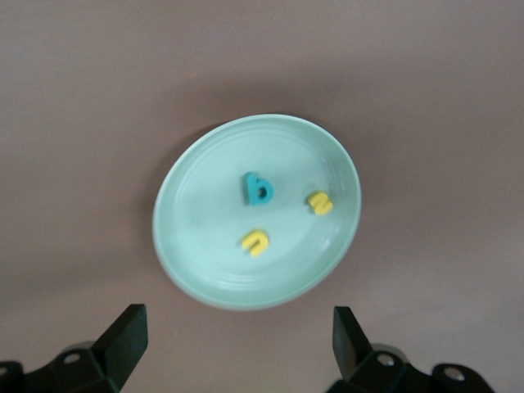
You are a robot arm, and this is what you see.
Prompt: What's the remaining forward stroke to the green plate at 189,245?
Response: 13.9 centimetres

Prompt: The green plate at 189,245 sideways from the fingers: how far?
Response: left by 5.9 centimetres

